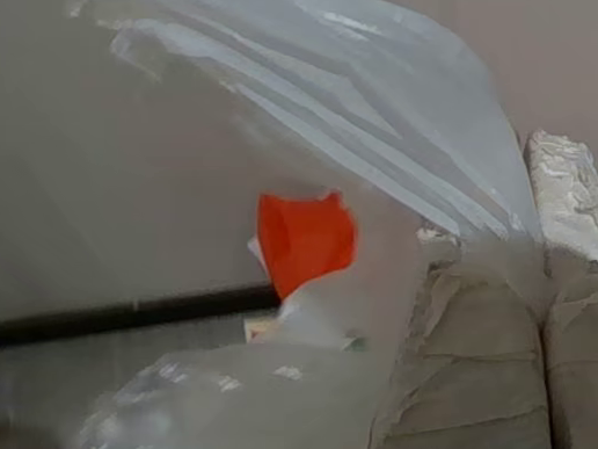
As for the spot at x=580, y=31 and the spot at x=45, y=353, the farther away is the spot at x=45, y=353.
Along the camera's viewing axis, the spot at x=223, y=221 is 86.1 cm out.
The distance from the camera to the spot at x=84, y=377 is 99.3 cm.
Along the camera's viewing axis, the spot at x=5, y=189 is 81.4 cm out.
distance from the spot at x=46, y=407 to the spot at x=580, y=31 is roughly 74.8 cm
